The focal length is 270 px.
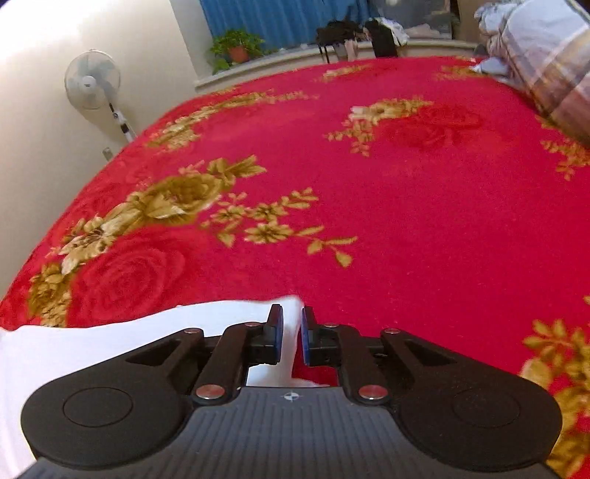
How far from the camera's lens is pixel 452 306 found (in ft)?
0.599

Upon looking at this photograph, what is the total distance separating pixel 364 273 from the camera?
227 mm

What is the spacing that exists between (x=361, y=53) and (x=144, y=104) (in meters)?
1.527

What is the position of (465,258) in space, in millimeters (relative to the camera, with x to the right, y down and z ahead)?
(153, 10, 210)

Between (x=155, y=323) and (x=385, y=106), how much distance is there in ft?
1.938

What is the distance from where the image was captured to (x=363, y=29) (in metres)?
1.356

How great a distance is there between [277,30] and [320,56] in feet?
2.352

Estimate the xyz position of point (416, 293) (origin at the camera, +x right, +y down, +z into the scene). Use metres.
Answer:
(0.098, 0.036, 0.200)

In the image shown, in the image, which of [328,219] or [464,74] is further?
[464,74]

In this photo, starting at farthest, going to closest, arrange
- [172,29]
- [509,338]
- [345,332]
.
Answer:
[172,29] → [509,338] → [345,332]

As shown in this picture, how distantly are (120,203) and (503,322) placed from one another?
632 millimetres

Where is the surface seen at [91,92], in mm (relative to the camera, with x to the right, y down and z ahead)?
(-1305, -1004, 1217)

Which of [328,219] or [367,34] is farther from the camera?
[367,34]

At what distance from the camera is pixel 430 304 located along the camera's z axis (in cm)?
19.0

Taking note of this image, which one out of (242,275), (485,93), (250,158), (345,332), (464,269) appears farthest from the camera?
(485,93)

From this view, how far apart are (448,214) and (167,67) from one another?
6.454 ft

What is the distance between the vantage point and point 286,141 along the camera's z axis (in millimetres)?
475

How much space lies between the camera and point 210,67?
171.7cm

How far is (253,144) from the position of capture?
19.83 inches

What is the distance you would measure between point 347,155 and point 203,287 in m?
0.273

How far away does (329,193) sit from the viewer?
1.062ft

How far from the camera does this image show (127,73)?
4.615 ft

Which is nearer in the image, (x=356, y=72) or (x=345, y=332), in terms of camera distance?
(x=345, y=332)
